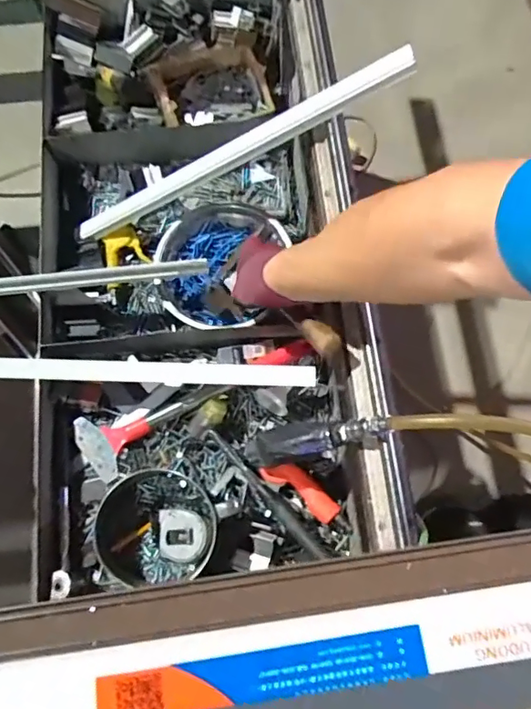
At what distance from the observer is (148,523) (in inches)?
27.05

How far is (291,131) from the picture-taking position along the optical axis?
671 millimetres

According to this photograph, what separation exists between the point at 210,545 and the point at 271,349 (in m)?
0.281

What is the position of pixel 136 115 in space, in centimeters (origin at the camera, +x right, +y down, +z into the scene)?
(-21.5, -39.7, 86.0)

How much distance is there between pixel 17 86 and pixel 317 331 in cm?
99.5

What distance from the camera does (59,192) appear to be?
2.805ft

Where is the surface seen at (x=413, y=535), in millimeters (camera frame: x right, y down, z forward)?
(154, 188, 537)

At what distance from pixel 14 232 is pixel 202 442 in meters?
0.996

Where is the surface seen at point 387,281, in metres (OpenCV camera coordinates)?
(0.101, -0.061, 0.428)

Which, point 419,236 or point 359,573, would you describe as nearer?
point 359,573

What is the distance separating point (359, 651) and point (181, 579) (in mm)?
460

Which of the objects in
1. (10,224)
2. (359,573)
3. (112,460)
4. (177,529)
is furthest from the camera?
(10,224)

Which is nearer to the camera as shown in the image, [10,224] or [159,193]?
[159,193]

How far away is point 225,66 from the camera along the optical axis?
2.873 feet

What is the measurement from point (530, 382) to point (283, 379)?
85.4cm

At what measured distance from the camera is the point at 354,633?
0.821 ft

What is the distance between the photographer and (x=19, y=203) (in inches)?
57.51

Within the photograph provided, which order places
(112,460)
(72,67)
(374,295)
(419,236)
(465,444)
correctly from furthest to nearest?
(465,444)
(72,67)
(112,460)
(374,295)
(419,236)

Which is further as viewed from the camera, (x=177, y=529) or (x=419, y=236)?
(x=177, y=529)

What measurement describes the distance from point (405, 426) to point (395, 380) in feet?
2.508

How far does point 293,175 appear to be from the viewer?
0.879 meters

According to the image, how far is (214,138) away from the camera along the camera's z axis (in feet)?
2.798

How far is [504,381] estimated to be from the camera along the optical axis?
4.203 feet
